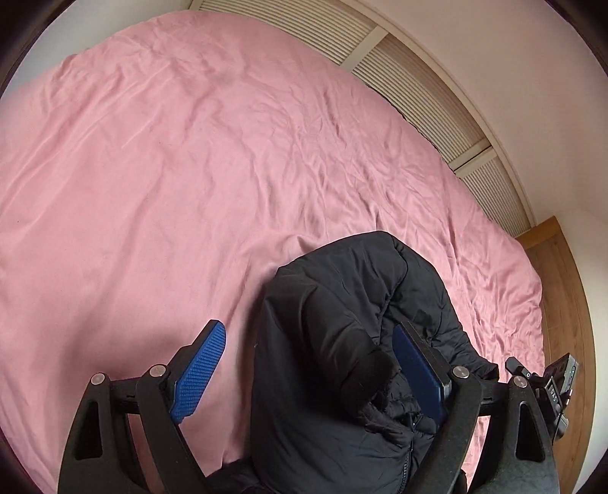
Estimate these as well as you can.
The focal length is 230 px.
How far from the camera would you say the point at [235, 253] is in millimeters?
191 mm
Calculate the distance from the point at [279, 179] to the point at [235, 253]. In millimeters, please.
105 mm
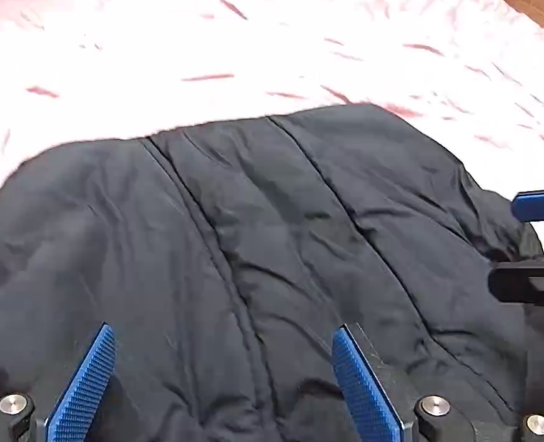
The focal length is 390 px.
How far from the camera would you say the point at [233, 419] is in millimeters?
136 mm
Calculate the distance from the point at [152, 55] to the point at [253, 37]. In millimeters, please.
171 mm
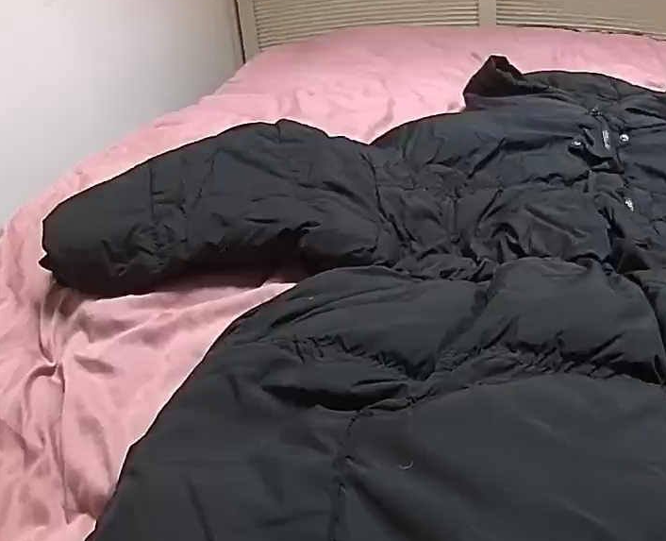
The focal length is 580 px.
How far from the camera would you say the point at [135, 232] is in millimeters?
494 mm
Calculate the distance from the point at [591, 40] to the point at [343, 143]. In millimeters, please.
969 mm
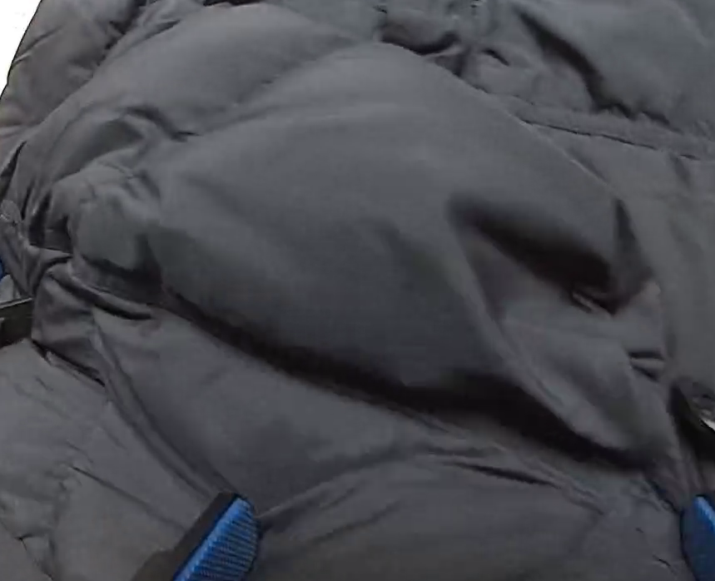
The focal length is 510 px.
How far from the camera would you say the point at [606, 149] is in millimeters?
147 mm
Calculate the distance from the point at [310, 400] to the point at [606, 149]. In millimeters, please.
119 mm
